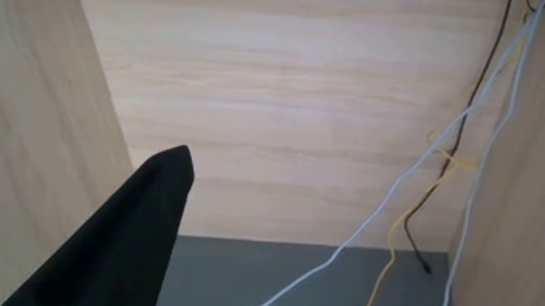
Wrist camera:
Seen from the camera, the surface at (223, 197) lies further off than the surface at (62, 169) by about 0.282 metres.
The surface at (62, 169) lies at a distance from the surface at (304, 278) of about 0.575 metres.
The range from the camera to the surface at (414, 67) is 0.894 metres.
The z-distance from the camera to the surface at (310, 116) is 1.010 metres.
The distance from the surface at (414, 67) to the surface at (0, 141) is 0.659 metres.
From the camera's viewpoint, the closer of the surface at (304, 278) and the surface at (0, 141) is the surface at (0, 141).
